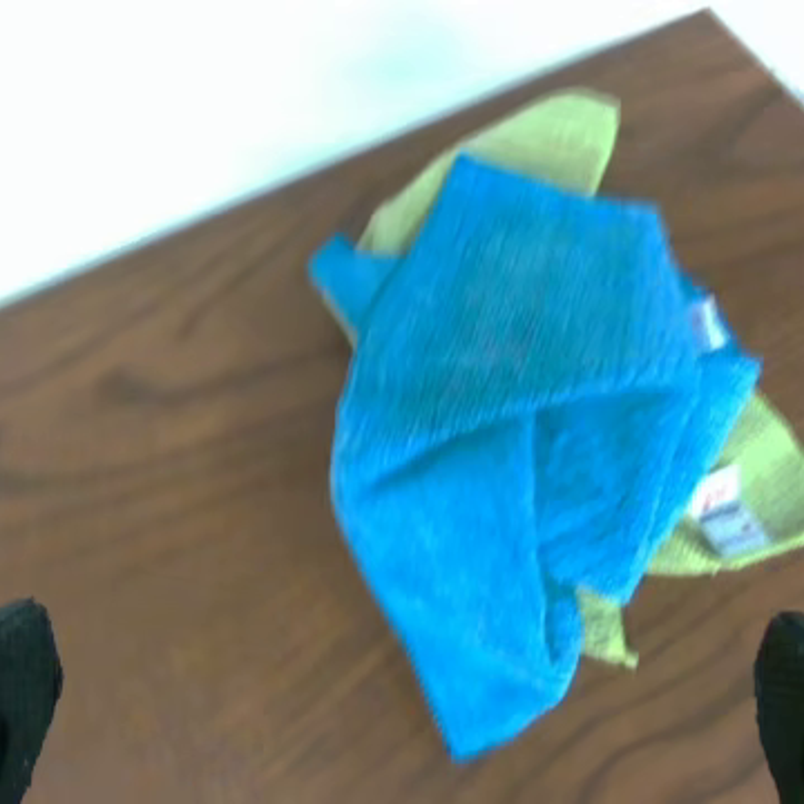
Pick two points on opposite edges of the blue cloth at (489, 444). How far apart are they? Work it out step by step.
True size: about 16.4 cm
Edges: (346, 536), (689, 318)
Size in pixels = sqrt((689 - 346)^2 + (536 - 318)^2) = 406 px
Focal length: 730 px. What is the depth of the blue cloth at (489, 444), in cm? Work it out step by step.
Distance from the camera = focal length * true size / size in pixels = 730 * 16.4 / 406 = 29.5 cm
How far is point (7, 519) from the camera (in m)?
0.324
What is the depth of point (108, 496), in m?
0.325
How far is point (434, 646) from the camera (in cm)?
27.3
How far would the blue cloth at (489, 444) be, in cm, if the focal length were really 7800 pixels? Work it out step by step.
Distance from the camera = focal length * true size / size in pixels = 7800 * 16.4 / 406 = 315.1 cm
